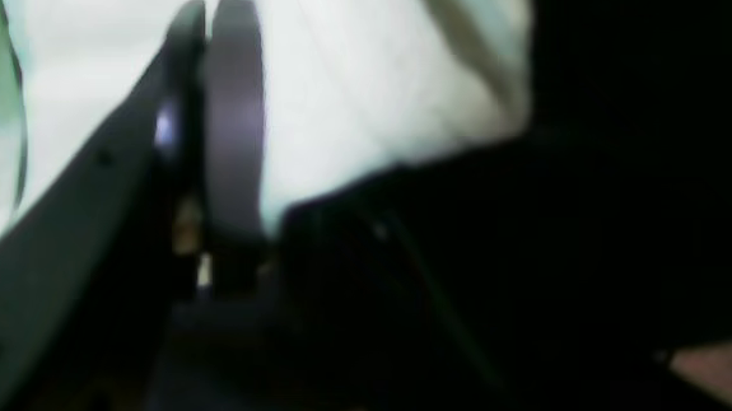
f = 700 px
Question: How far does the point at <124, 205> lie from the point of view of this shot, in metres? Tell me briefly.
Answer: Somewhere near 0.073 m.

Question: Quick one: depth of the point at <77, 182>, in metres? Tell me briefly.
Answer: Somewhere near 0.076 m.

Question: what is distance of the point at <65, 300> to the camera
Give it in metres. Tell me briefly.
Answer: It's roughly 0.060 m from the lens.

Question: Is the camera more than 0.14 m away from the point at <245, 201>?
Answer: no

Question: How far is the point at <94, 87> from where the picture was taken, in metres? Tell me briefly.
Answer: I'd say 0.133 m.

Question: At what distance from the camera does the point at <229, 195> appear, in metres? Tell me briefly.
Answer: It's about 0.090 m away.

